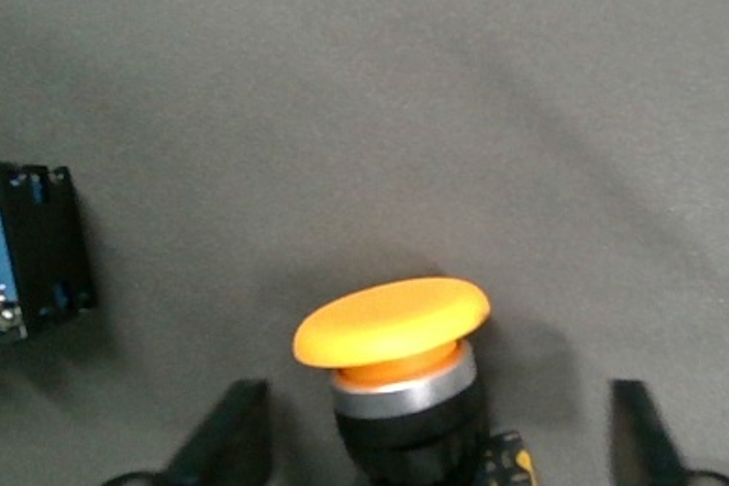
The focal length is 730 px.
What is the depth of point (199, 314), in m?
0.162
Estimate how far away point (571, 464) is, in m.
0.168
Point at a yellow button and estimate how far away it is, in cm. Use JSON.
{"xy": [402, 318], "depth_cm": 13.6}
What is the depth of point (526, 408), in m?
0.167
